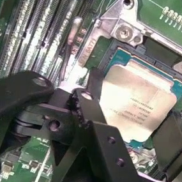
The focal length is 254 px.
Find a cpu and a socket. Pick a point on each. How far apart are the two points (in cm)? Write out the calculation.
Cpu: at (140, 97), depth ≈ 14.6 cm
Socket: at (120, 26), depth ≈ 13.0 cm
Gap across the image ≈ 3.7 cm
Depth gap = 14.6 - 13.0 = 1.6 cm
Total distance = sqrt(gap across the image^2 + depth gap^2) = sqrt(3.7^2 + 1.6^2) = 4.0 cm
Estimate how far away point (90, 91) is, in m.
0.119
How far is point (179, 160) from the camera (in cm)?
11.9
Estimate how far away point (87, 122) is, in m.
0.093
